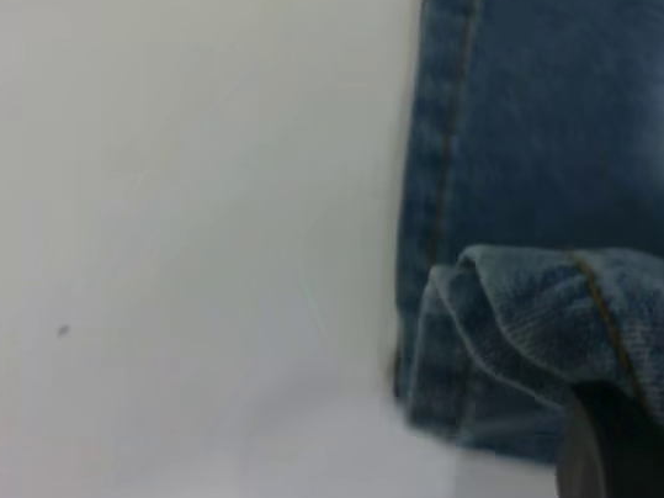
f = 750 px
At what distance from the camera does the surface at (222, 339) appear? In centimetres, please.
roughly 28.0 centimetres
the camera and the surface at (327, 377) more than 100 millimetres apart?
yep
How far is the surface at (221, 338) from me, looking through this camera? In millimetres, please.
roughly 280 millimetres
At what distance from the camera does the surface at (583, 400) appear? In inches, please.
roughly 4.6 inches
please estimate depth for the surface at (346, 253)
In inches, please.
roughly 10.9 inches
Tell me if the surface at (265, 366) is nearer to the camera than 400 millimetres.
yep
